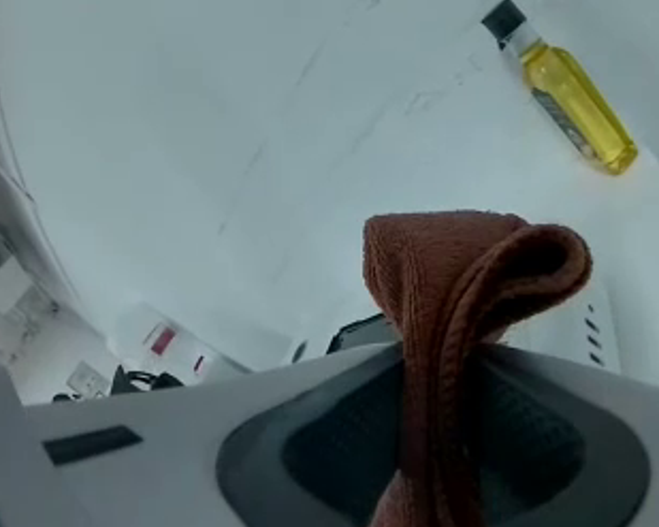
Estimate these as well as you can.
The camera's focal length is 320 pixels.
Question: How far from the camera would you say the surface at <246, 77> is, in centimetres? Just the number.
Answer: 42.5

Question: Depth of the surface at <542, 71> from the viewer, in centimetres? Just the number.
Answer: 20.0

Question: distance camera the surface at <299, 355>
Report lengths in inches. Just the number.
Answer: 31.8

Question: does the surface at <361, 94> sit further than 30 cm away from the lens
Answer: Yes.

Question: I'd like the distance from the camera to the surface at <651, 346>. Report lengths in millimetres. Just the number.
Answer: 143

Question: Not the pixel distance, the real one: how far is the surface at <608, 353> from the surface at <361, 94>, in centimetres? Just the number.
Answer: 37.2

